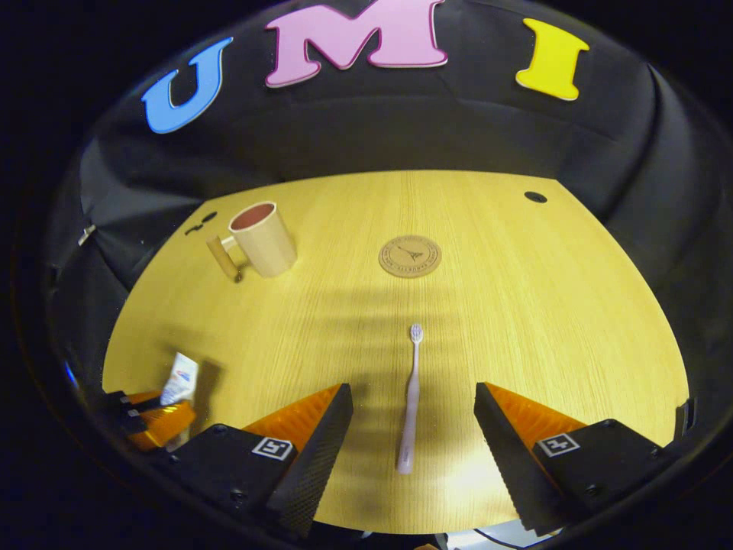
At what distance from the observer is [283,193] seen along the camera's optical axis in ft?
1.885

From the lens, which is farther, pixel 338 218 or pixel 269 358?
pixel 338 218

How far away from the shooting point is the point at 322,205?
498 millimetres

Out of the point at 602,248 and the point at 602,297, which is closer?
the point at 602,297

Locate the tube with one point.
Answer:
(179,380)

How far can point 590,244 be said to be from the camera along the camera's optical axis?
311 millimetres

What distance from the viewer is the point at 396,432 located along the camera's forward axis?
190mm

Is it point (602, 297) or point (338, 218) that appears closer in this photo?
point (602, 297)

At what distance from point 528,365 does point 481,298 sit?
4.51 inches

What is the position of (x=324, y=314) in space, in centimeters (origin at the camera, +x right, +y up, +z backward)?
(-5.4, -5.6, -30.8)

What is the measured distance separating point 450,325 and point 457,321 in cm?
1.2

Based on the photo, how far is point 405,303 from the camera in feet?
0.987

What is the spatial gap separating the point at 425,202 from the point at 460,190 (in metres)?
0.101

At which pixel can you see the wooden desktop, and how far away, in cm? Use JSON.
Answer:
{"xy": [538, 305], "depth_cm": 25.8}

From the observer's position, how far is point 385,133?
0.468 metres

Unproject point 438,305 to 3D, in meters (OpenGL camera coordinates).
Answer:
(0.088, -0.043, -0.289)

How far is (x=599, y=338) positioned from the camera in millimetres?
199

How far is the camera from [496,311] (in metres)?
0.267

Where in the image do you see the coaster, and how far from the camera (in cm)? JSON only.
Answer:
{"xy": [410, 256], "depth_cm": 35.9}

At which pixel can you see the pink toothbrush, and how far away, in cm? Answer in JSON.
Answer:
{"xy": [411, 397], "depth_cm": 20.9}

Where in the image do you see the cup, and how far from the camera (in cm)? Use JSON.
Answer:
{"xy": [263, 238], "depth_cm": 31.9}

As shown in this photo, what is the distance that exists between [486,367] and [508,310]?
0.299ft
